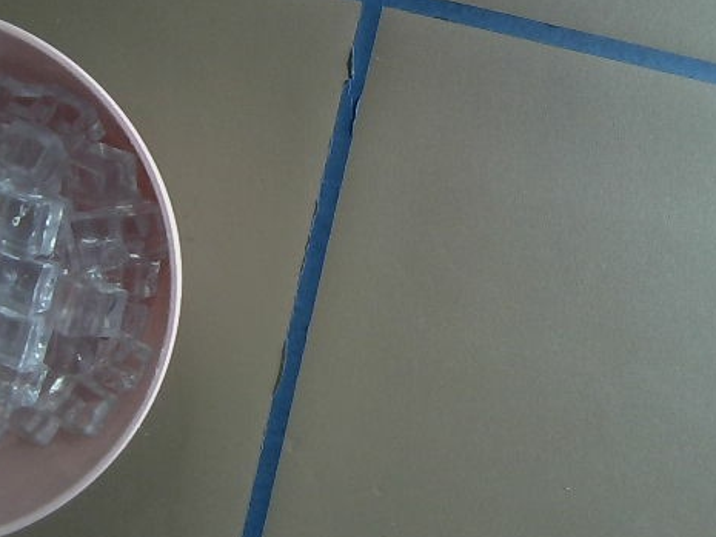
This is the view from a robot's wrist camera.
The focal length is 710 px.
Question: what is distance of the point at (699, 496) to the camera
Use cm. Round it. Just the number.
Answer: 38

Question: Give me the range from the camera to the point at (510, 8). Use cm. Round it. Just the number.
Answer: 35

Question: Depth-wise, the point at (142, 442) or the point at (53, 63): which comes first?
Answer: point at (53, 63)

Question: Is the camera more than 60 cm away from the point at (559, 522)? Yes or no?
Answer: No

Question: please estimate depth for the point at (270, 473)
Use cm. Round it. Just the number.
Answer: 37

Question: Estimate the camera's range to the point at (247, 356). Use cm. Round it. Just the number.
Answer: 36

